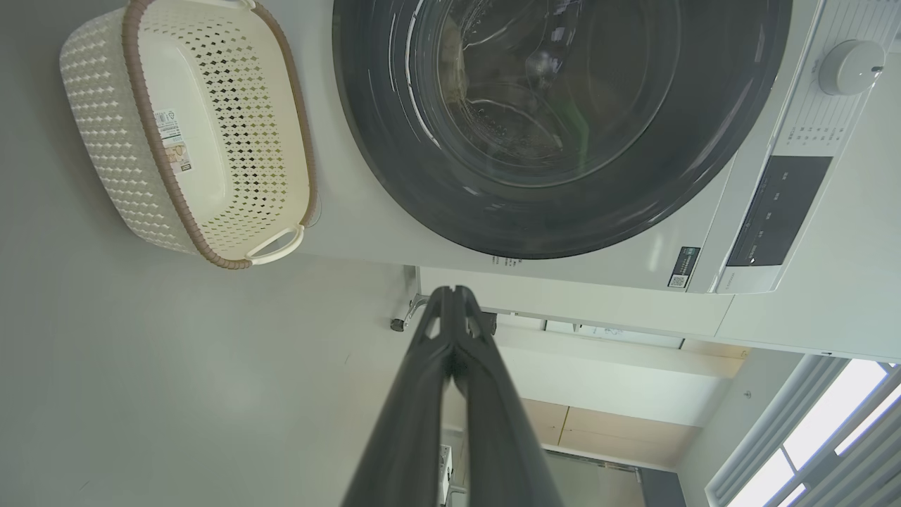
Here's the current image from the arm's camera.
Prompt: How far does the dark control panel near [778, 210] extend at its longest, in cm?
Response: 14.5

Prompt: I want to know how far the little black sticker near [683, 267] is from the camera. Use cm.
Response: 46.3

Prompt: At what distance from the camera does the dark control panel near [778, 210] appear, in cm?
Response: 40.5

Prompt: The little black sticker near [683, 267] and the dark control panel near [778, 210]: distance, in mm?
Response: 125

